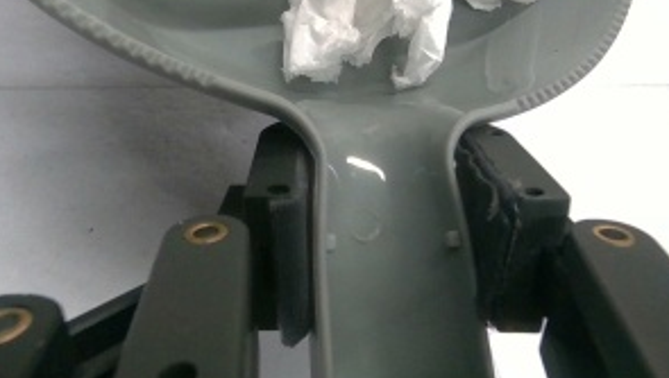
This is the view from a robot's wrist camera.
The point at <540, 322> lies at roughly 84 mm from the camera.
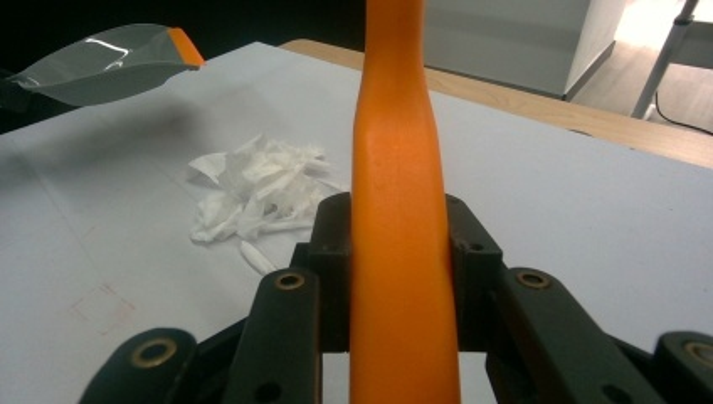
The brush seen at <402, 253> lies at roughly 80 mm from the camera.
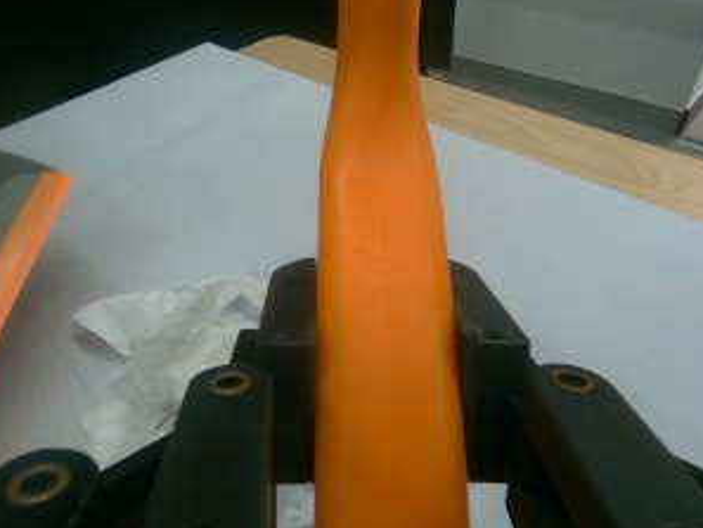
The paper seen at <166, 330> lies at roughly 195 mm from the camera.
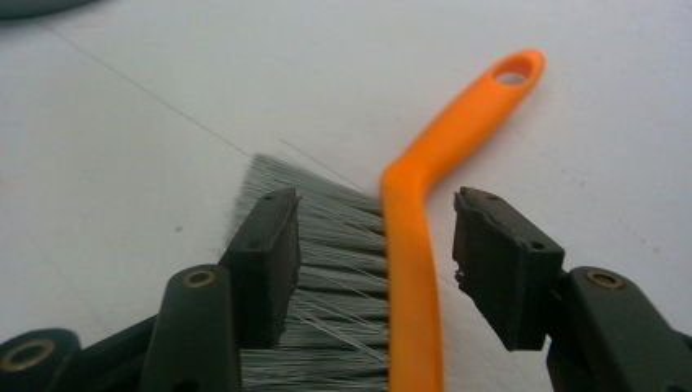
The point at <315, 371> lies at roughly 110 mm from the camera.
